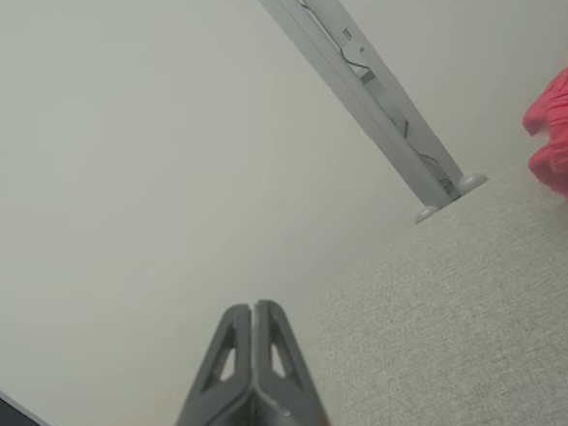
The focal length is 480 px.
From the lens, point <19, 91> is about 70.8 centimeters away.
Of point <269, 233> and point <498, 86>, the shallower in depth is point <498, 86>.
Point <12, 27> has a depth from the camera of 67.1 centimeters.
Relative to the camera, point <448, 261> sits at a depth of 33.9 centimeters.
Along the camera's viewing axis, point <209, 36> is 65.2 centimeters out.
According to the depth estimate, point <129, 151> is 72.9 centimeters from the camera.
